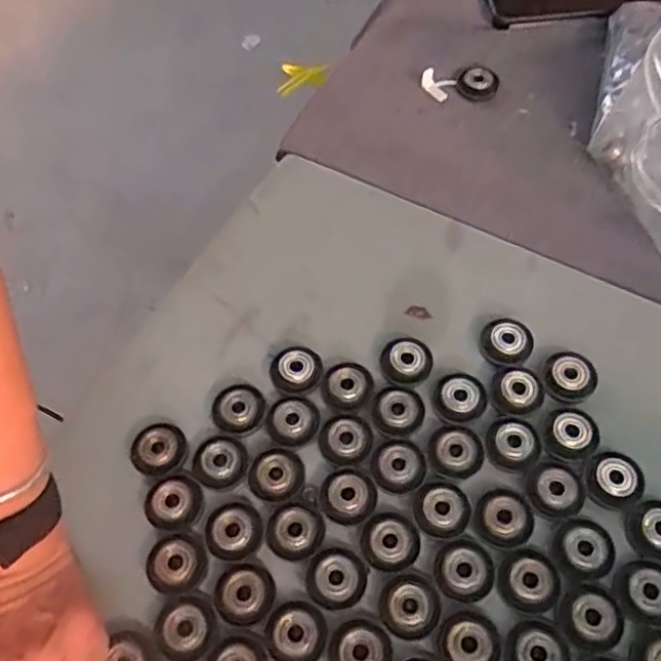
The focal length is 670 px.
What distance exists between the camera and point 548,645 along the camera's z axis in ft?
1.075

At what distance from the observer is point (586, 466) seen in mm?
375

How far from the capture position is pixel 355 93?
0.542 metres

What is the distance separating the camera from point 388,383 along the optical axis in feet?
1.333

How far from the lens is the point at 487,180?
0.487 meters

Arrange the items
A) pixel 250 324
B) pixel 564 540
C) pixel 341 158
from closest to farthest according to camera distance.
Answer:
pixel 564 540
pixel 250 324
pixel 341 158

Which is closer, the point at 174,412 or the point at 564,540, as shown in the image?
the point at 564,540

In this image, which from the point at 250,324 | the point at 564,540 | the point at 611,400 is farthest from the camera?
the point at 250,324

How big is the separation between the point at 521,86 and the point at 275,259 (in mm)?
246

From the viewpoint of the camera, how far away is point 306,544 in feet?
1.194

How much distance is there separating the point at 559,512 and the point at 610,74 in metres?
0.324

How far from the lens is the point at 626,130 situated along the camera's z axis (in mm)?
464

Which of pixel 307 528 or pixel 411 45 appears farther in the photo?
pixel 411 45

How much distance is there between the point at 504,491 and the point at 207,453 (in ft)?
0.559

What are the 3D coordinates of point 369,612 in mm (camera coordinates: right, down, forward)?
(20, 147, 347)

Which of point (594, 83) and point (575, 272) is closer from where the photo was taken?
point (575, 272)

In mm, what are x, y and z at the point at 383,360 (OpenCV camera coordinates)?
(33, 18, 413)

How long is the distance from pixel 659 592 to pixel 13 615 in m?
0.319

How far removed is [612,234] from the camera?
0.453 metres

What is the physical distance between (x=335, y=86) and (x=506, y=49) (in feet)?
0.466

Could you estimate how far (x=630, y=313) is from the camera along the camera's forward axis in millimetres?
428

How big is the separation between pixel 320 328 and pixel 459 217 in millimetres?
134

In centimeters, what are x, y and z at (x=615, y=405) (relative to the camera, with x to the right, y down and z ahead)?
(16.8, 4.4, 39.1)
